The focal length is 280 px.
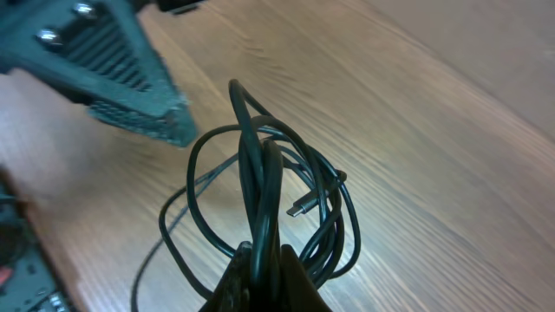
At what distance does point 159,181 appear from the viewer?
0.460m

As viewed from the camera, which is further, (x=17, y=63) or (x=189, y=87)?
(x=189, y=87)

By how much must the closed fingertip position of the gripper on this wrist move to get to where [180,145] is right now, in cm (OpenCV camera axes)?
(-6.5, -4.1, 9.8)

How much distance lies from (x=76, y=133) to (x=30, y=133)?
81 mm

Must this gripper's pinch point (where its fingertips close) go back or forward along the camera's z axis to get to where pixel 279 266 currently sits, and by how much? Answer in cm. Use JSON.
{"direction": "back", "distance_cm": 1.8}

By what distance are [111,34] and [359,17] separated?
56.5cm

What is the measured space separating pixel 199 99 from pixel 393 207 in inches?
15.09

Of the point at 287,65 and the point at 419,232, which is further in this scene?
the point at 287,65

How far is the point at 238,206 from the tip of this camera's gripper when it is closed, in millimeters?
357

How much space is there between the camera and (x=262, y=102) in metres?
0.515

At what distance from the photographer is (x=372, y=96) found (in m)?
0.520

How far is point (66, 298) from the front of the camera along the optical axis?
389mm

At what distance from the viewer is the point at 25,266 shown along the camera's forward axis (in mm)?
391

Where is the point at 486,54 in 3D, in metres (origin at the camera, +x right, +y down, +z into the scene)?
(0.371, -0.176, 0.488)

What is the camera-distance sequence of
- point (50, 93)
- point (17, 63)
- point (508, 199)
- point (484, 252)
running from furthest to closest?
point (50, 93) > point (508, 199) > point (484, 252) > point (17, 63)

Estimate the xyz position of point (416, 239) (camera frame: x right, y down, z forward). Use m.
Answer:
(0.215, 0.130, 0.426)

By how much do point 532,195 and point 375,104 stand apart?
290 millimetres

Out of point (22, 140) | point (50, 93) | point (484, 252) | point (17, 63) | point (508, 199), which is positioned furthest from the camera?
point (50, 93)

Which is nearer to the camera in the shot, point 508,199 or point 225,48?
point 508,199

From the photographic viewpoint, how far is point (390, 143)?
0.485 metres

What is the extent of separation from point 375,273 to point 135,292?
348 mm

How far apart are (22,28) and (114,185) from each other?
1.222 ft

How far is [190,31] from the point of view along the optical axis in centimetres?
57.7

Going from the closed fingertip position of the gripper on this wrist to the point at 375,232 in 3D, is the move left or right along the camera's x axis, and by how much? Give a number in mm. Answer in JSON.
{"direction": "right", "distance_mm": 155}

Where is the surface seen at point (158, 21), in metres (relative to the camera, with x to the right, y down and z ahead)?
(-0.246, -0.281, 0.588)

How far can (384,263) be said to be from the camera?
41.4cm

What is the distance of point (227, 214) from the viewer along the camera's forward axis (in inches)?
17.32
